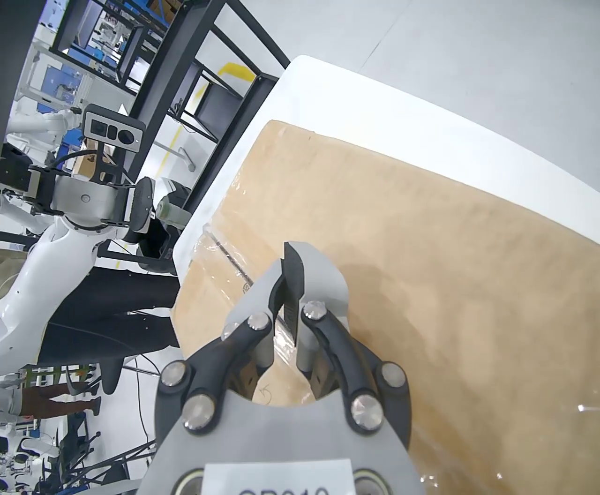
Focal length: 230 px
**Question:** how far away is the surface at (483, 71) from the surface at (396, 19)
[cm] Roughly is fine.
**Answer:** 54 cm

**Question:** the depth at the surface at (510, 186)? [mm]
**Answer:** 209 mm

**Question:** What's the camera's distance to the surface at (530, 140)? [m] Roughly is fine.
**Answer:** 0.62 m

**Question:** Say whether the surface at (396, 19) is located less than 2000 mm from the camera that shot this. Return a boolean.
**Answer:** true

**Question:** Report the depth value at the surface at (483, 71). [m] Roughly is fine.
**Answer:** 0.73 m

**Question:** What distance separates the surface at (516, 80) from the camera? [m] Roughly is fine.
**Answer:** 0.67 m

